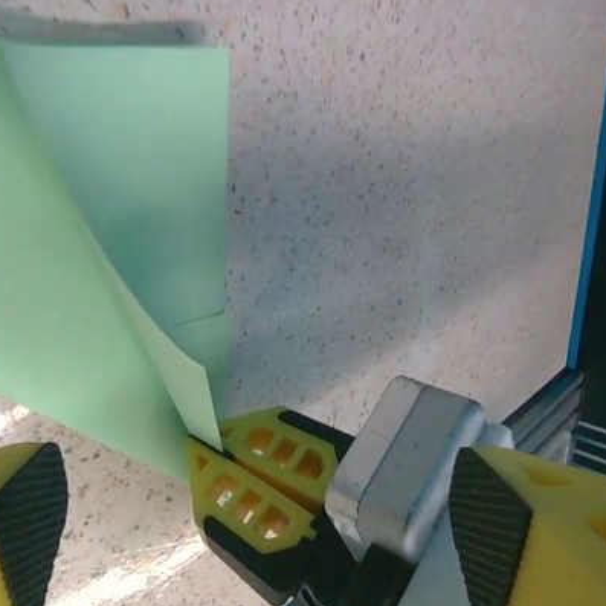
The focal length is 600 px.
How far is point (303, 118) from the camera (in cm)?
26.3
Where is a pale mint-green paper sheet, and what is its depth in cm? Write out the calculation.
Location: (87, 150)
Edge pixels: (80, 46), (84, 432)
Apparent span = √((84 − 80)² + (432 − 46)²) = 386 px
Real span ≈ 13.1 cm
Distance from the camera = focal length × real span ÷ apparent span = 600 × 13.1 ÷ 386 = 20.4 cm
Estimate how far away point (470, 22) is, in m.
0.351
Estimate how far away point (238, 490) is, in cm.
20.8
